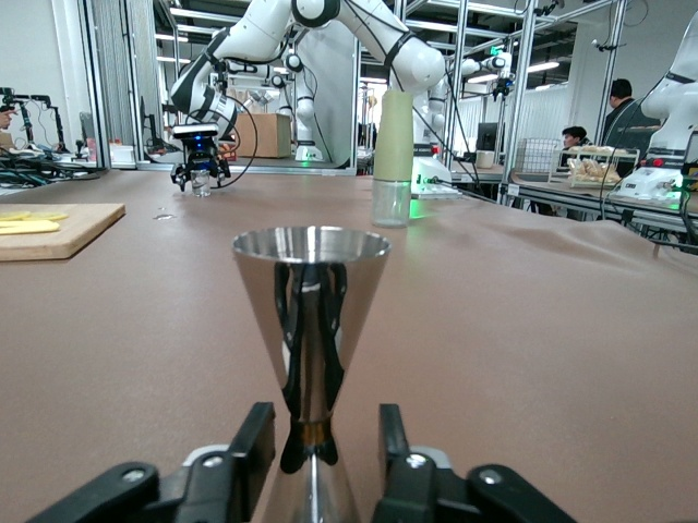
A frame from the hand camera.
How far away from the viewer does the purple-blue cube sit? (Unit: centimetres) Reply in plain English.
I can't answer that: there isn't a purple-blue cube in the photo.
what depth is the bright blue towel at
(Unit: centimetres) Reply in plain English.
I can't see the bright blue towel here.
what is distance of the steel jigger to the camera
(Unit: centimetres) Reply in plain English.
11.3 centimeters, roughly.
